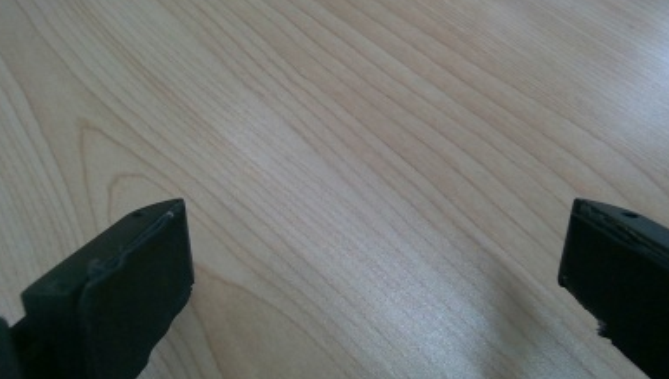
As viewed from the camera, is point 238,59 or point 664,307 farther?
point 238,59

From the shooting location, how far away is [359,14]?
0.169 meters

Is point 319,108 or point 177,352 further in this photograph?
point 319,108

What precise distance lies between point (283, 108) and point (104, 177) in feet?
0.216

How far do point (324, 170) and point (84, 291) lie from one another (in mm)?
85

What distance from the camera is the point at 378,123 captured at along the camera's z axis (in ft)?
0.456

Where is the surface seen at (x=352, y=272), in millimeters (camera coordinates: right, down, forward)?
(5, 25, 112)

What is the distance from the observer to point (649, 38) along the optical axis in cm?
16.1

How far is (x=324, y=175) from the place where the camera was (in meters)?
0.128

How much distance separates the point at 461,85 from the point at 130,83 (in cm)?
13.1

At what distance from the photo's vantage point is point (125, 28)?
0.166m

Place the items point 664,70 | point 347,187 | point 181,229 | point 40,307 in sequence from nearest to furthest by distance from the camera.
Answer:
point 40,307 < point 181,229 < point 347,187 < point 664,70

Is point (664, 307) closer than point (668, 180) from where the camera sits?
Yes

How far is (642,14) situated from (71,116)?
247mm

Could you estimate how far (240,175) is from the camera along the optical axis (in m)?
0.128

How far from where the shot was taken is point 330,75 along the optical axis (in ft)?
0.495

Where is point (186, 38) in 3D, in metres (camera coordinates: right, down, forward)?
(-0.063, -0.065, 0.162)

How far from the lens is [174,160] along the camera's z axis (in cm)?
13.2

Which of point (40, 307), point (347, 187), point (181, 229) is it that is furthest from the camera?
point (347, 187)

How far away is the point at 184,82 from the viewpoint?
14.9cm

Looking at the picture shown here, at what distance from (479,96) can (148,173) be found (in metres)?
0.125

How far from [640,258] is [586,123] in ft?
0.301

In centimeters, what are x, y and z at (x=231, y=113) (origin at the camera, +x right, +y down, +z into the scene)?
(-3.8, -2.9, 14.2)
